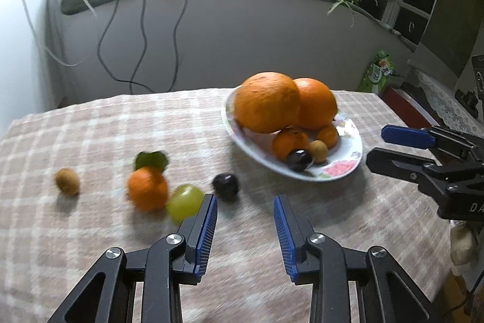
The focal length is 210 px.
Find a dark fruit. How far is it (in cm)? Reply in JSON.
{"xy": [226, 187], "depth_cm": 17.6}
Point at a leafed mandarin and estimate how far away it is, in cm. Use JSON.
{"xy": [147, 189], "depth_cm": 14.3}
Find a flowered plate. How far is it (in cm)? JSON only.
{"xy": [337, 170], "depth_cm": 19.6}
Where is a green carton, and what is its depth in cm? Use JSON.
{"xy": [381, 71], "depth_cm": 71.8}
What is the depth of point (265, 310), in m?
0.118
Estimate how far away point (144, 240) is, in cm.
14.3
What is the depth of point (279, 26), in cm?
54.2
